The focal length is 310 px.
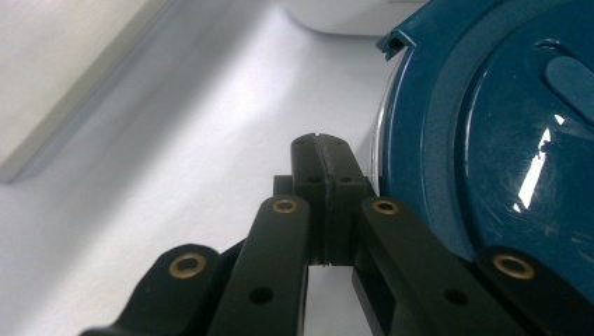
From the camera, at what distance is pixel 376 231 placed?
0.068 meters

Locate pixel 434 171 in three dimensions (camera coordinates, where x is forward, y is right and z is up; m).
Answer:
(0.096, 0.044, -0.001)

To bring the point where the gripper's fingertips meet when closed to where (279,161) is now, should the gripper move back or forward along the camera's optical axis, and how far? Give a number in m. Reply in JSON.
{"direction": "forward", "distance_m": 0.039}

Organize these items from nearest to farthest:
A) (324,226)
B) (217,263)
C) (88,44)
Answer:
1. (217,263)
2. (324,226)
3. (88,44)

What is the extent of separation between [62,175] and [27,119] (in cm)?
2.8

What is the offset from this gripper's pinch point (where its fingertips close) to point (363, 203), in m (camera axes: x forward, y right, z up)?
(-0.029, 0.012, -0.014)

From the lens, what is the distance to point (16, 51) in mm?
139

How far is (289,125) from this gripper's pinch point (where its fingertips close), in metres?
0.047

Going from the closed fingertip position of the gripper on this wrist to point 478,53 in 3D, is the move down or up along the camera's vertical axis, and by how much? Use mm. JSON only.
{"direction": "up", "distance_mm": 34}

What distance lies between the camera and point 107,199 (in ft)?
0.462

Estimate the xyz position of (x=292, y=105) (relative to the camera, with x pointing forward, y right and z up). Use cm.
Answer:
(15.3, -0.3, 3.1)

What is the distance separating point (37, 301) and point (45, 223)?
0.033 metres

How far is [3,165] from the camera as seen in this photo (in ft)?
0.429

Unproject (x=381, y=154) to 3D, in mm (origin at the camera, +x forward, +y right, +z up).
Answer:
(97, 27, 4)

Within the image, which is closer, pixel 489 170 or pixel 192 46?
pixel 489 170

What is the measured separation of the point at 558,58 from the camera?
0.107 m

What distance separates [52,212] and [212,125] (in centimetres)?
8.3

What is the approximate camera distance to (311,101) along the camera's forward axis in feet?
0.504

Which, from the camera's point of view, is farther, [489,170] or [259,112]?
[259,112]

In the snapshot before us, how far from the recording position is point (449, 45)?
99 mm

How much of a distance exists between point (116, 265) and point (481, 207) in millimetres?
148

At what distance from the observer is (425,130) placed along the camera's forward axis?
0.096 m

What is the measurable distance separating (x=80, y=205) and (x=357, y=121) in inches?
5.42

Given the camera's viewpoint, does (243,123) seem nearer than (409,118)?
No

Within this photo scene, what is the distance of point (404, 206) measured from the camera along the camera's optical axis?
0.258 feet

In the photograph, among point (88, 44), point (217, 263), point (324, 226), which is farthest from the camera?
point (88, 44)

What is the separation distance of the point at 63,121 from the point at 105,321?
3.67 inches
